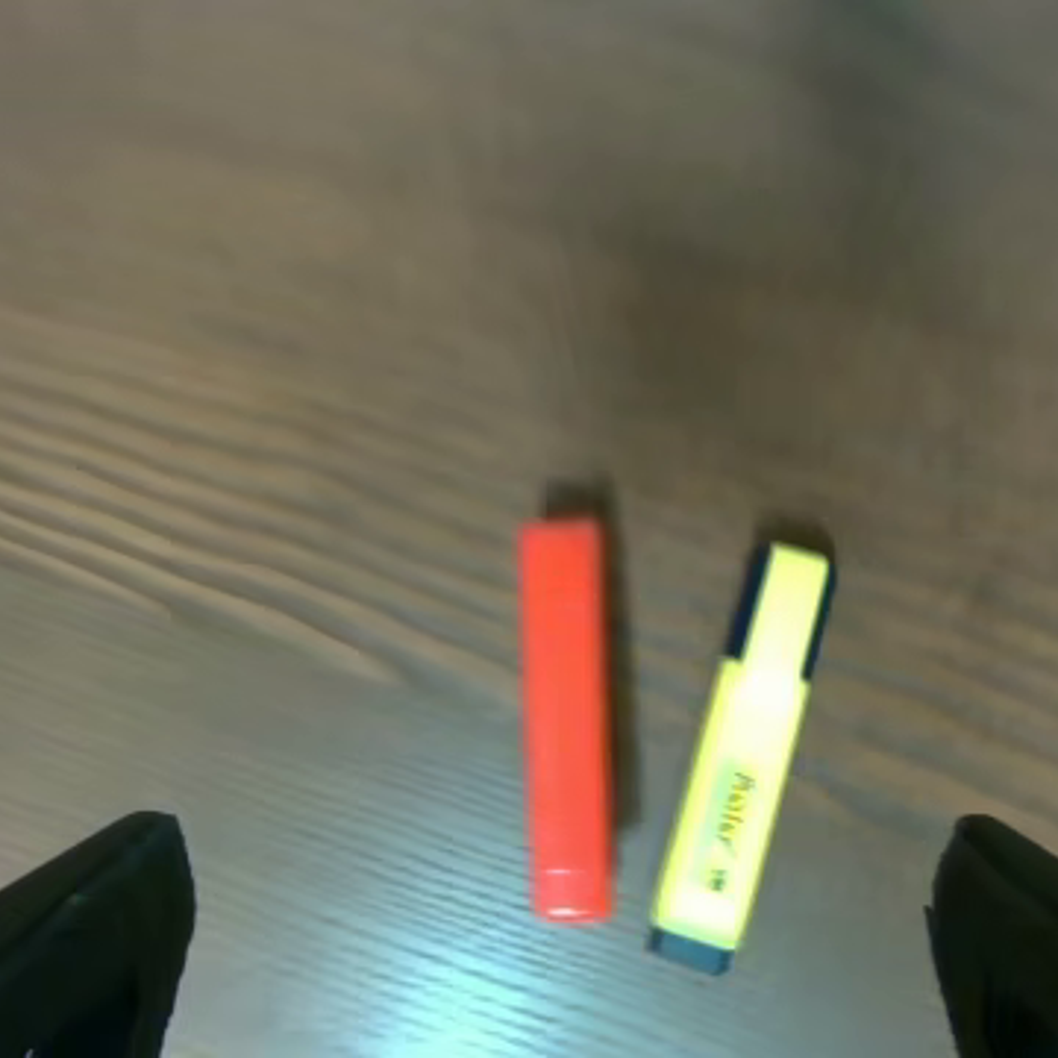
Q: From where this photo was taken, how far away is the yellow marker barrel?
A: Estimated at 25.9 cm.
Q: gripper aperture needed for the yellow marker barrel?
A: I'd estimate 2.6 cm.
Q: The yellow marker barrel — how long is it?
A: 11.7 cm, roughly.
